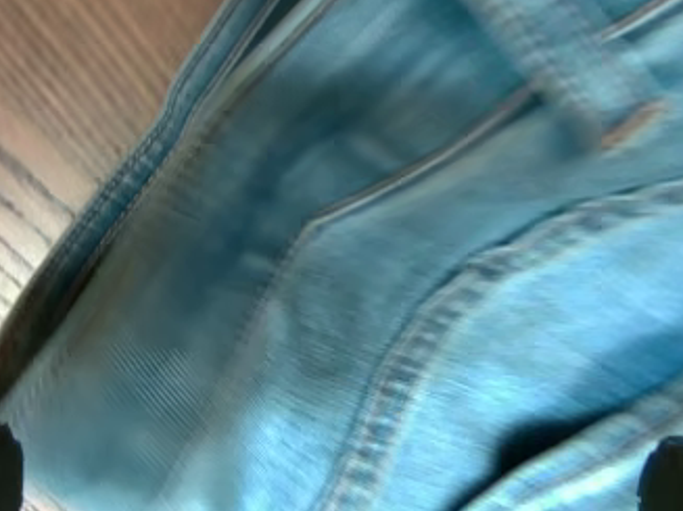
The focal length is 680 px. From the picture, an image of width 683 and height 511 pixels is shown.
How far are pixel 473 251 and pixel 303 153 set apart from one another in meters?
0.05

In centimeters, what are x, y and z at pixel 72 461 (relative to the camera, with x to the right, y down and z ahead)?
(-7.7, 5.9, 19.5)

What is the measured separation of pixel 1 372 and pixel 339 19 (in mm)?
132

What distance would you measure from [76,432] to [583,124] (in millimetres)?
159

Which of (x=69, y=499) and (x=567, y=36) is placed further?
(x=69, y=499)

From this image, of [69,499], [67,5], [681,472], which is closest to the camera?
[681,472]

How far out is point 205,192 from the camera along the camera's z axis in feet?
0.56

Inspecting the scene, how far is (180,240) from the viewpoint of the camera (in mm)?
175

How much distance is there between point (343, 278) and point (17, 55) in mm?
97

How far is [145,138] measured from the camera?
0.545ft

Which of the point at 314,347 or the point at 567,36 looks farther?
the point at 314,347

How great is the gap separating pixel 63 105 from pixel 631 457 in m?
0.18

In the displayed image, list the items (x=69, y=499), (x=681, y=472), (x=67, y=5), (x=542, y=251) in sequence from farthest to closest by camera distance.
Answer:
1. (x=69, y=499)
2. (x=542, y=251)
3. (x=67, y=5)
4. (x=681, y=472)

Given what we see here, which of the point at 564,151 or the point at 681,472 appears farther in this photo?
the point at 564,151

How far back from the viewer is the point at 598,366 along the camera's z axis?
189 millimetres

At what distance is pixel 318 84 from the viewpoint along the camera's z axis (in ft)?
0.53

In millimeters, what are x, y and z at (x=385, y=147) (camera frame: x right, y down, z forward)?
(11, -27, 169)

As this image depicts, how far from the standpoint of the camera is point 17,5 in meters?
0.15

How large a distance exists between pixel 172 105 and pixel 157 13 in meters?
0.02

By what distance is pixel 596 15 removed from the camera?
158mm

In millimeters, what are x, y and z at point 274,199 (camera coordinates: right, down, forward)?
(-17, -15, 173)

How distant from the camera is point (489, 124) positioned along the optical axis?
0.546 ft

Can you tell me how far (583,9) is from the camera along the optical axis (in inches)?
6.21
